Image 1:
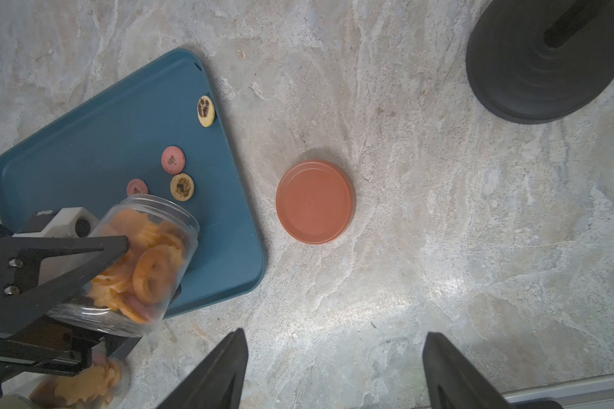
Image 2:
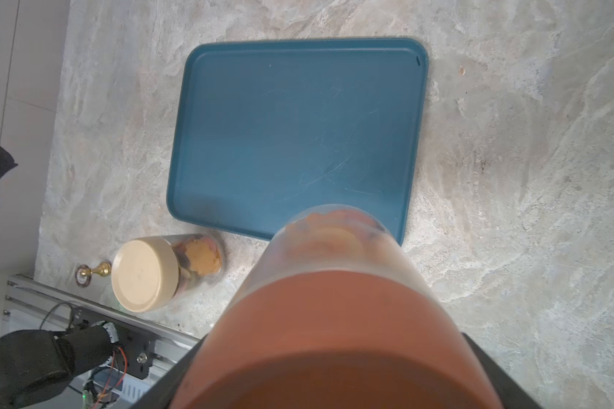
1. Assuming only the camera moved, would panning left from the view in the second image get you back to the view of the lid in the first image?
yes
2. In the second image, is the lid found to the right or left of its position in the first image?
left
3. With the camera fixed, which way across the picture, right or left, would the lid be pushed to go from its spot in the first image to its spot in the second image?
left
